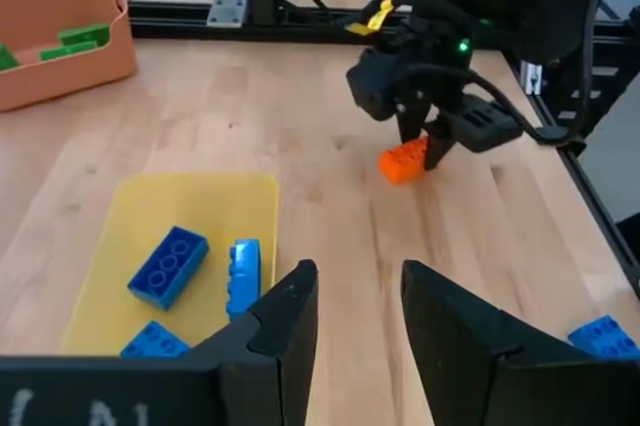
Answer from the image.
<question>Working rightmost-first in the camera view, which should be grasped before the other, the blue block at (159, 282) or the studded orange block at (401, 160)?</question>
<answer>the studded orange block</answer>
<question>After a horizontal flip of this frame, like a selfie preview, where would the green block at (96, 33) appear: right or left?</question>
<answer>right</answer>
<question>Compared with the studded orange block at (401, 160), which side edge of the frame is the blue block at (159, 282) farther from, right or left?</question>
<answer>right</answer>
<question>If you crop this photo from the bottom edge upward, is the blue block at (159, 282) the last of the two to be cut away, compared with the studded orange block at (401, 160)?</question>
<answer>no</answer>
